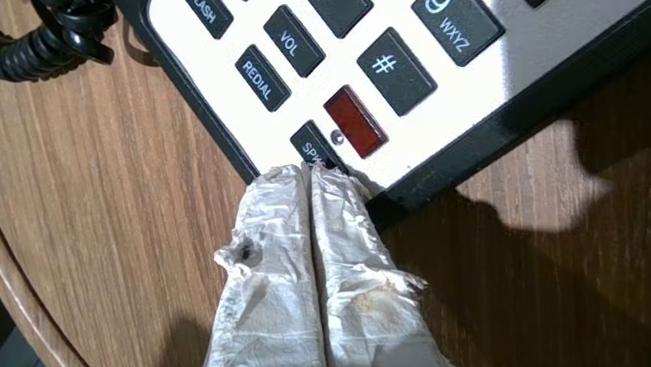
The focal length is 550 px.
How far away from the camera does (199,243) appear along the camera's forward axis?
195mm

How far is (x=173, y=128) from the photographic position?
18.8 centimetres

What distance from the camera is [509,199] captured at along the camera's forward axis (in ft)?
0.482

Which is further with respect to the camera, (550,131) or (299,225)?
(550,131)

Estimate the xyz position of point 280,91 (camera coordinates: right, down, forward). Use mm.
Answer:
(-11, -21, 128)

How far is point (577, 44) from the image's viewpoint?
9.6 centimetres

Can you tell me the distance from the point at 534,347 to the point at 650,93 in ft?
0.227

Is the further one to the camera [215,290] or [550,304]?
[215,290]

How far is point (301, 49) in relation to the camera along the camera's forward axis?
0.397ft

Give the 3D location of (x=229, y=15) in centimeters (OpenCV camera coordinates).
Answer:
(-2.3, -3.9, 12.8)

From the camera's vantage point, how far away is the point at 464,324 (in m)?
0.160

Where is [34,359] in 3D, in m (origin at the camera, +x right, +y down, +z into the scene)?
(-0.243, 0.147, 0.423)

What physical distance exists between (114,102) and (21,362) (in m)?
0.340

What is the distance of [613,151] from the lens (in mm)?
135

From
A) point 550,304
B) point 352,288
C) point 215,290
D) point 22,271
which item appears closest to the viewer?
point 352,288

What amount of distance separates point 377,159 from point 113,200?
131mm

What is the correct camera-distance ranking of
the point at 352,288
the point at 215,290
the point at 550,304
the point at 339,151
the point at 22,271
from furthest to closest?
the point at 22,271
the point at 215,290
the point at 550,304
the point at 339,151
the point at 352,288

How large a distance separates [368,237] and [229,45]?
0.061 meters

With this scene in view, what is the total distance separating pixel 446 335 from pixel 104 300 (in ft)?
0.473

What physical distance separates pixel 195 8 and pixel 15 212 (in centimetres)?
16.3

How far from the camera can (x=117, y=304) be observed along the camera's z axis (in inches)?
8.75

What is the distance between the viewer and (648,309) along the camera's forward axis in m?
0.139

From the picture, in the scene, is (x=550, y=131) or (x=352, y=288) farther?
(x=550, y=131)
